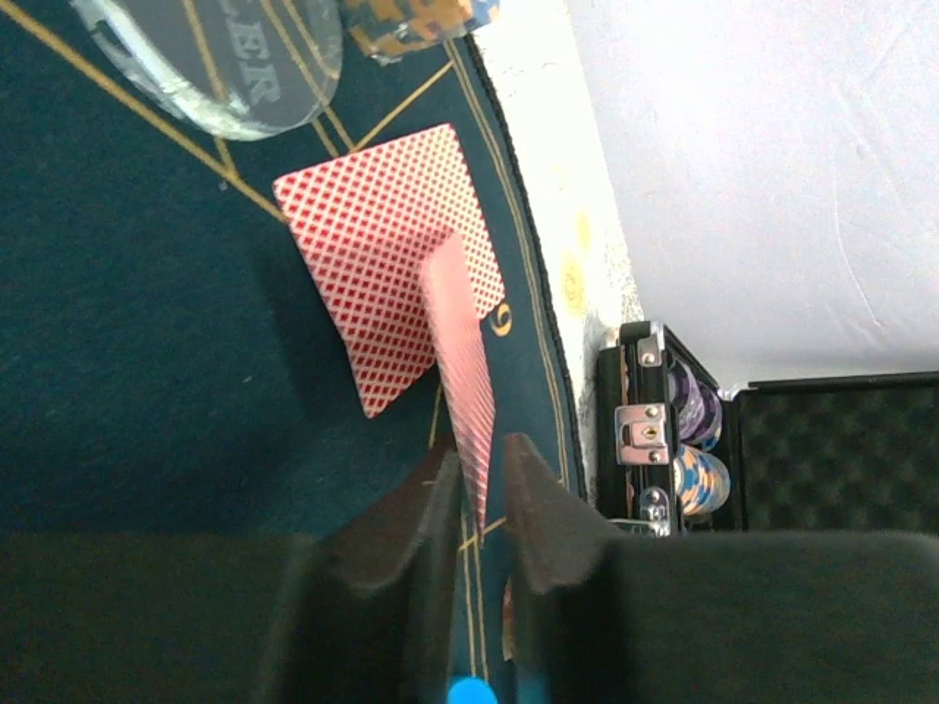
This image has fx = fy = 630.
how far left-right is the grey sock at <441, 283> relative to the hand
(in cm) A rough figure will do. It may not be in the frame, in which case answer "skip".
skip
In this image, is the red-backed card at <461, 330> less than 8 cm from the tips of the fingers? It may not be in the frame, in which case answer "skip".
yep
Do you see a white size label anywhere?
nope
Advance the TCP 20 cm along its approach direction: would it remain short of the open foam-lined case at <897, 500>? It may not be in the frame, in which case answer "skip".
nope
